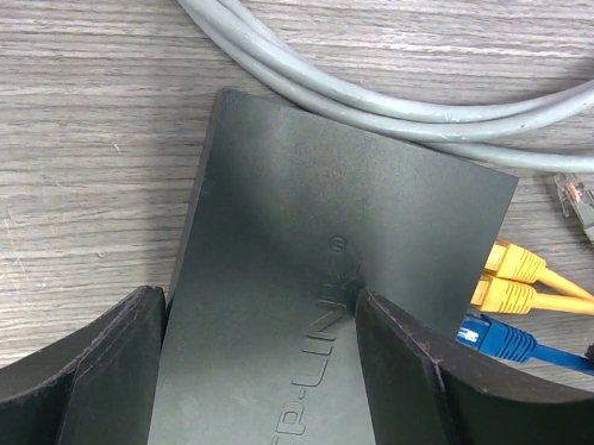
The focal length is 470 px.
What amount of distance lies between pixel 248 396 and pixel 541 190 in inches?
5.32

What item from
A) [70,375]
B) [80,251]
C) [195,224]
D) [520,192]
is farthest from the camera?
[520,192]

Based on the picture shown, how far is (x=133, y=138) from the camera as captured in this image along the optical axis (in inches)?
5.74

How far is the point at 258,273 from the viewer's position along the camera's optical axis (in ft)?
0.451

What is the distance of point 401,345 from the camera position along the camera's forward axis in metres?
0.101

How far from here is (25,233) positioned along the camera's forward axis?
0.145 meters

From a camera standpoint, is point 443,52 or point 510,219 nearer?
point 443,52

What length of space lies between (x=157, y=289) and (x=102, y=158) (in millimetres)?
45

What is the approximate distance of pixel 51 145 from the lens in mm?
141

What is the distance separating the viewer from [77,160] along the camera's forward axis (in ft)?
0.470

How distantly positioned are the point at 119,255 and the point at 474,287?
0.120 metres

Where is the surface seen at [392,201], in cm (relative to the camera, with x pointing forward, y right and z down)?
(14.5, 2.9, -0.6)

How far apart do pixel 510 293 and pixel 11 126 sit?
17.8 cm

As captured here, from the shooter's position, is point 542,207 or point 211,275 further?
point 542,207

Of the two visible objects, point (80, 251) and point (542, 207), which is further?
point (542, 207)

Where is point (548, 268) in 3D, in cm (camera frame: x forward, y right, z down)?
(19.6, 10.3, 1.9)

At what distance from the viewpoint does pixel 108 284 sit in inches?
6.11

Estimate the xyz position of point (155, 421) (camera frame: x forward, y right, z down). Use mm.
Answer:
(138, -43, 61)

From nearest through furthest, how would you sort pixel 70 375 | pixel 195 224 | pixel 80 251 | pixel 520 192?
pixel 70 375, pixel 195 224, pixel 80 251, pixel 520 192

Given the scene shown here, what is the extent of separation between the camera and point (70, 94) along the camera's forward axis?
13.8cm

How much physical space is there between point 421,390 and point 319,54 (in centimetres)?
10.9

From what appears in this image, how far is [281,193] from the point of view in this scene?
13.5 centimetres

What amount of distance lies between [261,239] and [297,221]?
0.012 meters
